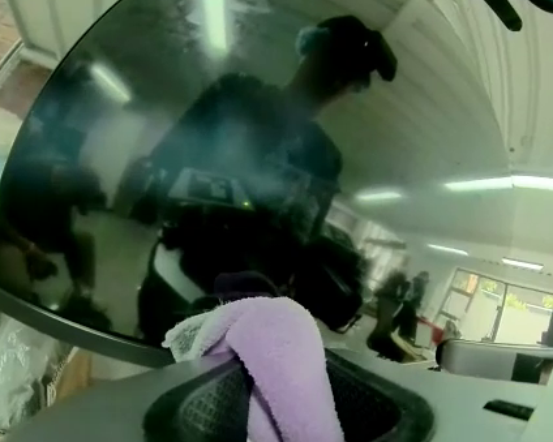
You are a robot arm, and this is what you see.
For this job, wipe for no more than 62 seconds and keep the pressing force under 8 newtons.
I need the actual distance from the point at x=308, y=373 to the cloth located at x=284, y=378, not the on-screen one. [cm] The real-world distance between the point at x=308, y=373 and the cloth located at x=284, y=378 is approximately 1.2 centimetres.
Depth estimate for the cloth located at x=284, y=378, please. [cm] From the lens, the cloth located at x=284, y=378 is about 7.1 centimetres away.
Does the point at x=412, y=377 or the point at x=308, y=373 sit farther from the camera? Given the point at x=412, y=377 and the point at x=308, y=373, the farther one from the lens is the point at x=308, y=373.
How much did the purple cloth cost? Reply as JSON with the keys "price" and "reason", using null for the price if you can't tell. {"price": null, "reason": "The photo doesn't show what the cloth cost."}
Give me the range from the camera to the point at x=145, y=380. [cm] The distance from the camera to the point at x=145, y=380 is 5.5 centimetres.
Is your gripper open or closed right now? Closed, holding something
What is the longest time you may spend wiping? I may wipe for at most 62 seconds.
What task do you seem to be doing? Wiping a glossy black surface
